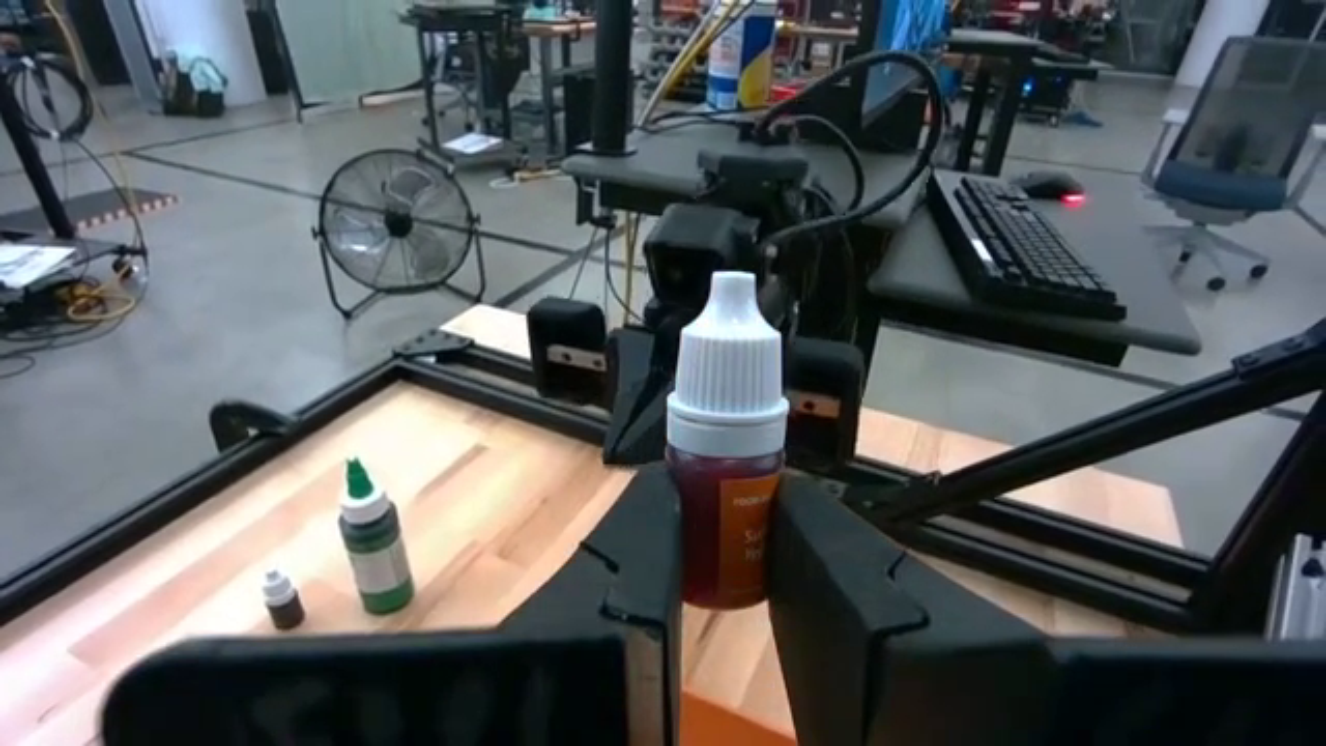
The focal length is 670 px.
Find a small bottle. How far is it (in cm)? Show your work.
Location: (726, 400)
Opposite edges: (719, 608), (733, 273)
Span in pixels = sqrt((733 - 719)^2 + (608 - 273)^2) = 335 px
Real span: about 4.9 cm
Depth = focal length * real span / span in pixels = 670 * 4.9 / 335 = 9.8 cm
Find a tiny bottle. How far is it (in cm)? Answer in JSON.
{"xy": [282, 601], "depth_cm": 42.9}
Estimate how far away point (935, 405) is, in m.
2.24
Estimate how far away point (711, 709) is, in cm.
35.6
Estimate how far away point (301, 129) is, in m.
4.95
